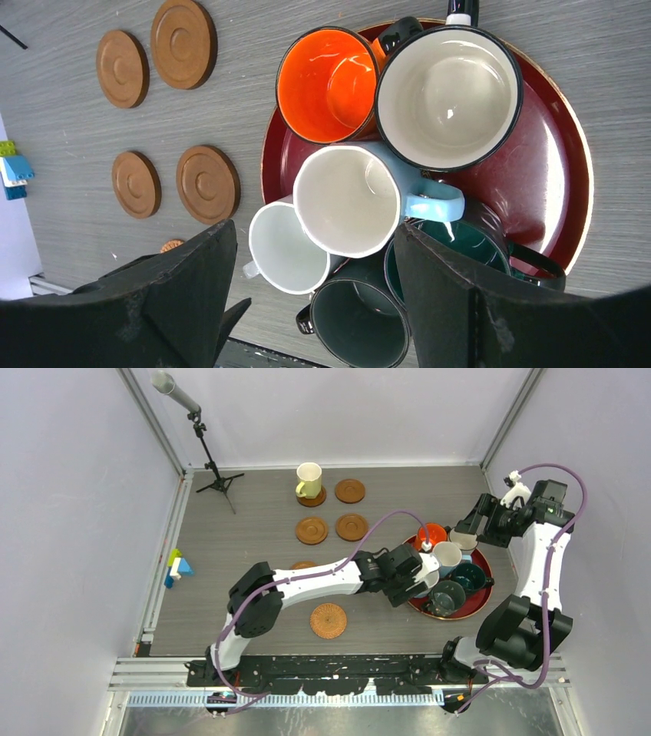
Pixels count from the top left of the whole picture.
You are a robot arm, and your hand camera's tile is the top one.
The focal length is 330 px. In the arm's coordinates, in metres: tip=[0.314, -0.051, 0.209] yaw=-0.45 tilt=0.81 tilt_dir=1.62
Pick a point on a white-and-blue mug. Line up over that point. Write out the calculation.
White-and-blue mug: pixel (353, 199)
Spot straight below the gripper: (409, 173)
Gap right in the image ~ -0.035 m
Gap up in the image ~ -0.017 m
Image right, in the arm's axes = (cos(yaw), sin(yaw)) = (cos(-0.45), sin(-0.45)) = (0.900, -0.435)
Image up, in the arm's axes = (-sin(yaw), cos(yaw)) = (0.435, 0.900)
Move = gap right * image right + gap up * image up = -0.035 * (0.900, -0.435) + (-0.017) * (0.435, 0.900) = (-0.039, 0.000) m
Target = tip + move = (0.314, -0.051) + (-0.039, 0.000) = (0.275, -0.051) m
Length of the move = sqrt((-0.039)**2 + 0.000**2) = 0.039 m
Lined up to begin with (within 0.02 m)? 0.039 >= 0.02, so no
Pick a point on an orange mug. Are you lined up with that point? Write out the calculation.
Orange mug: pixel (330, 84)
Spot straight below the gripper: (409, 173)
Gap right in the image ~ -0.078 m
Gap up in the image ~ 0.086 m
Image right, in the arm's axes = (cos(yaw), sin(yaw)) = (cos(-0.45), sin(-0.45)) = (0.900, -0.435)
Image up, in the arm's axes = (-sin(yaw), cos(yaw)) = (0.435, 0.900)
Move = gap right * image right + gap up * image up = -0.078 * (0.900, -0.435) + 0.086 * (0.435, 0.900) = (-0.033, 0.111) m
Target = tip + move = (0.314, -0.051) + (-0.033, 0.111) = (0.281, 0.060) m
Length of the move = sqrt((-0.033)**2 + 0.111**2) = 0.116 m
Lined up (within 0.02 m)? 0.116 >= 0.02, so no
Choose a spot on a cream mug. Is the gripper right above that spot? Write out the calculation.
Cream mug: pixel (449, 92)
Spot straight below the gripper: (409, 173)
Gap right in the image ~ 0.033 m
Gap up in the image ~ 0.074 m
Image right, in the arm's axes = (cos(yaw), sin(yaw)) = (cos(-0.45), sin(-0.45)) = (0.900, -0.435)
Image up, in the arm's axes = (-sin(yaw), cos(yaw)) = (0.435, 0.900)
Move = gap right * image right + gap up * image up = 0.033 * (0.900, -0.435) + 0.074 * (0.435, 0.900) = (0.062, 0.052) m
Target = tip + move = (0.314, -0.051) + (0.062, 0.052) = (0.376, 0.001) m
Length of the move = sqrt(0.062**2 + 0.052**2) = 0.081 m
Lined up (within 0.02 m)? 0.081 >= 0.02, so no
